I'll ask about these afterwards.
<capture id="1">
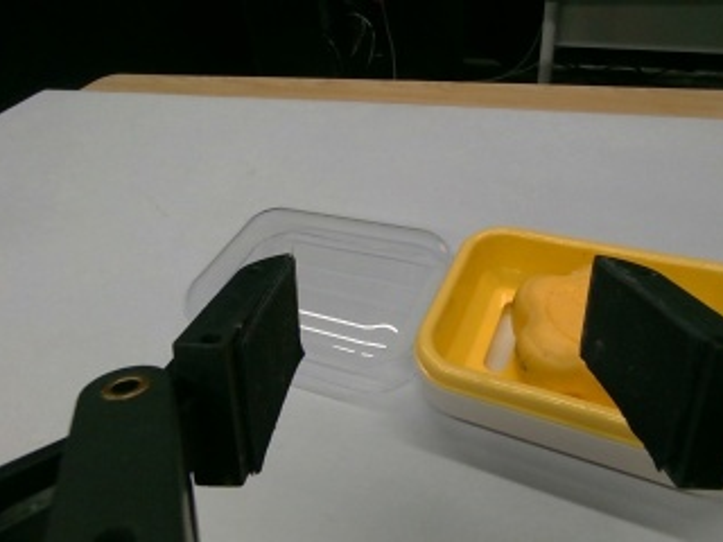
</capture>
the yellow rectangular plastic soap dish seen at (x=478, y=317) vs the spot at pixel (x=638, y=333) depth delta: 15.1 cm
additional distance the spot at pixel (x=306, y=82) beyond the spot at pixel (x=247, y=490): 33.1 cm
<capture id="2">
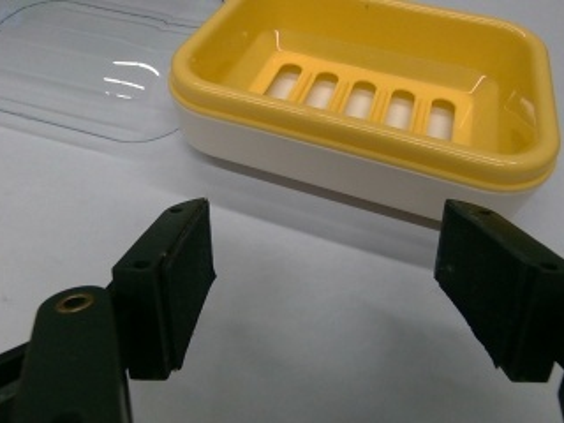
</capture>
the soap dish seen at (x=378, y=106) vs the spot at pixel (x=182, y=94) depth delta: 3.4 cm
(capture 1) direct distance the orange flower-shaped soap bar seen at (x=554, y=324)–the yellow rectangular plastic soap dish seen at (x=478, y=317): 5.5 cm
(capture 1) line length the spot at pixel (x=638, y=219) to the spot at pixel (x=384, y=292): 15.4 cm
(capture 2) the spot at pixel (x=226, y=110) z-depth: 12.3 cm
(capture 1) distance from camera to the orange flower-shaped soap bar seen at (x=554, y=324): 17.7 cm
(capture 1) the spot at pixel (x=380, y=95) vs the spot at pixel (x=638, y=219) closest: The spot at pixel (x=638, y=219)
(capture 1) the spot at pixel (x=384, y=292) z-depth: 26.8 cm
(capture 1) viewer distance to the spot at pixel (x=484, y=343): 22.1 cm
